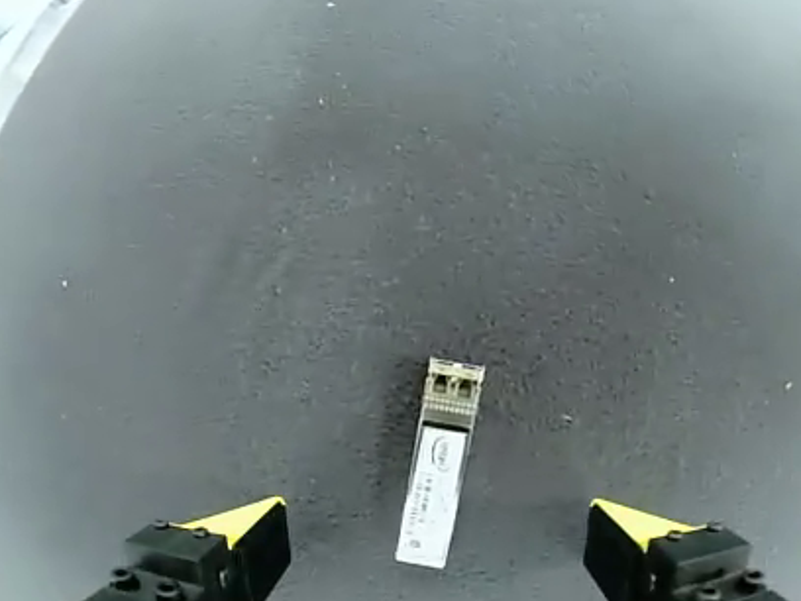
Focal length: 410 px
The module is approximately 0.014 m in width.
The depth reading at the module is 0.106 m.
